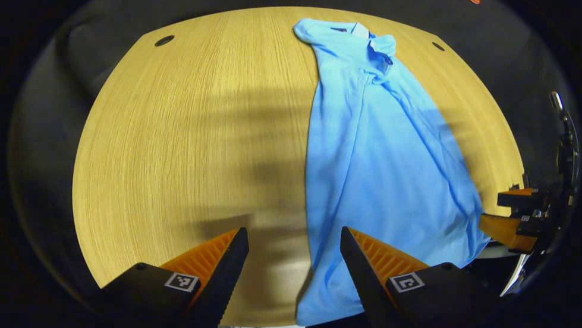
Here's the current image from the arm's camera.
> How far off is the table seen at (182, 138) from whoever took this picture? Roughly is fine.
I'd estimate 0.22 m.
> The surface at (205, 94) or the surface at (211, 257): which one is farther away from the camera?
The surface at (205, 94) is deeper.
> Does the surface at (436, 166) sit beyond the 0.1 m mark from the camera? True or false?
True
